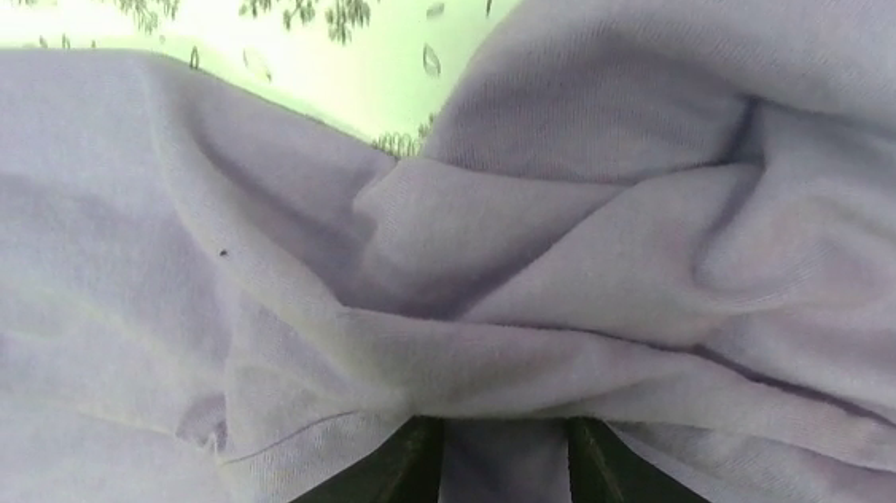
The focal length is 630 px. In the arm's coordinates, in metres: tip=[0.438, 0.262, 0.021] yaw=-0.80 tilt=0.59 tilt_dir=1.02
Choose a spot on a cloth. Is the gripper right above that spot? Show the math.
Cloth: pixel (702, 209)
Spot straight below the gripper: (504, 415)
Error right in the image ≈ 0.042 m
Error up in the image ≈ 0.050 m
Image right, in the arm's axes = (cos(yaw), sin(yaw)) = (cos(-0.80), sin(-0.80)) = (0.697, -0.717)
Image up, in the arm's axes = (-sin(yaw), cos(yaw)) = (0.717, 0.697)
Move = error right × image right + error up × image up = 0.042 × (0.697, -0.717) + 0.050 × (0.717, 0.697) = (0.065, 0.005) m
Target = tip + move = (0.438, 0.262) + (0.065, 0.005) = (0.503, 0.267) m
Length of the move = √(0.065² + 0.005²) = 0.065 m
Lined up (within 0.02 m)? 0.065 ≥ 0.02, so no
